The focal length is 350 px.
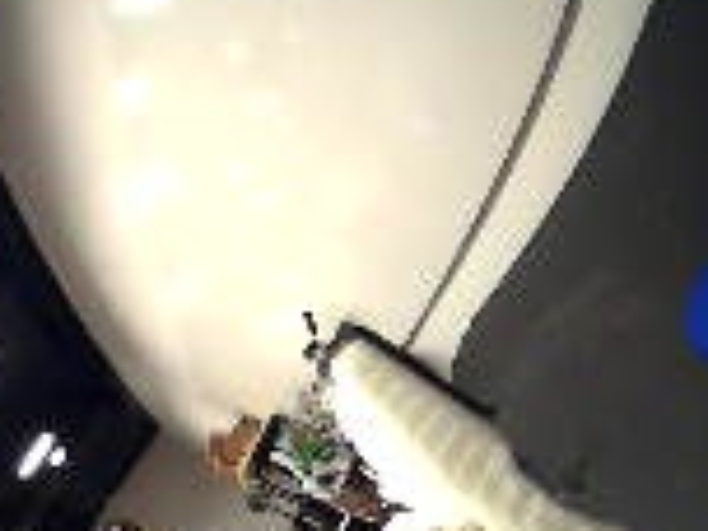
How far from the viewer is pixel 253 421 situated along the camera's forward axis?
2.725 m

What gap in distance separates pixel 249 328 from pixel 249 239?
2.052ft

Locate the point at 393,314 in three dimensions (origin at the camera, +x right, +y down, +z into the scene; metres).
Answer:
(0.151, 0.183, 1.364)

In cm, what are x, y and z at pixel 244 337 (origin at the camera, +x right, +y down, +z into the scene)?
(-58.8, 39.9, 190.2)

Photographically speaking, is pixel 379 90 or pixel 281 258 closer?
pixel 379 90

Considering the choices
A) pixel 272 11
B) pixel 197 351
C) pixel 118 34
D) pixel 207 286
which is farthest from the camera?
pixel 197 351

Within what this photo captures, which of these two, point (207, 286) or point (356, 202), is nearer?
point (356, 202)

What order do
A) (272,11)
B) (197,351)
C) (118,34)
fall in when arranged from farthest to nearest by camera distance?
(197,351), (118,34), (272,11)

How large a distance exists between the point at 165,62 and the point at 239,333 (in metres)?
1.383

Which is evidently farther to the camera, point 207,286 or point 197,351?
point 197,351

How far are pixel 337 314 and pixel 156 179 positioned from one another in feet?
3.114

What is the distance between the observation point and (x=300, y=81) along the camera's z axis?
0.886 metres

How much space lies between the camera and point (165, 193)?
4.535ft

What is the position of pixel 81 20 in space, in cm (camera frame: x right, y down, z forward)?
(-96.8, -91.3, 92.5)

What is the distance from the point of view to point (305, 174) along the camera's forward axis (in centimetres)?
109.1

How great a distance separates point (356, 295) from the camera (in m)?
1.367

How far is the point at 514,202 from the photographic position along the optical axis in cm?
92.0

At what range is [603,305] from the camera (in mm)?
499

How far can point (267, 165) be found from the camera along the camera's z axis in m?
1.115

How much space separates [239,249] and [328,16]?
0.963 metres

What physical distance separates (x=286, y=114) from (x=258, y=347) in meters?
1.323

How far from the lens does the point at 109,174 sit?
1436 millimetres

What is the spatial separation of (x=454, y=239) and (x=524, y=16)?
617mm
